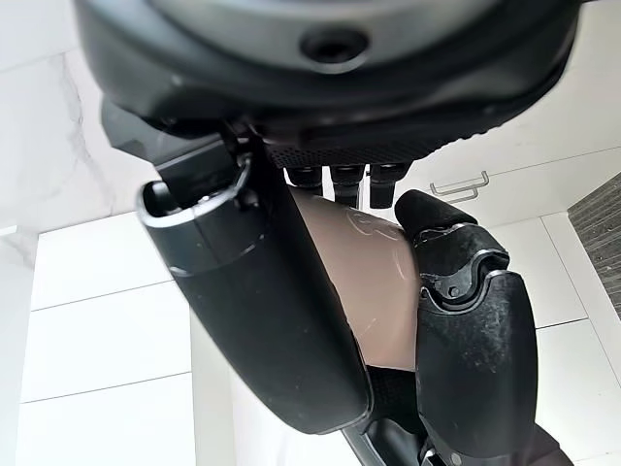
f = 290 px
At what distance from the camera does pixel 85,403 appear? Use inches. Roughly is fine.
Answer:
35 inches
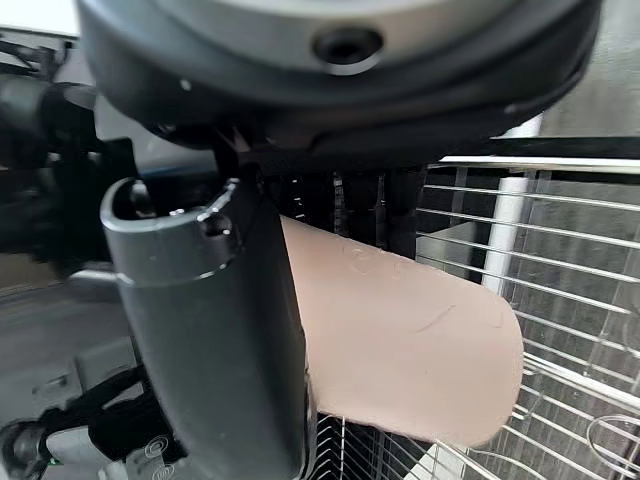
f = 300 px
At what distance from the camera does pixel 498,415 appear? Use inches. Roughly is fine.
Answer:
5 inches
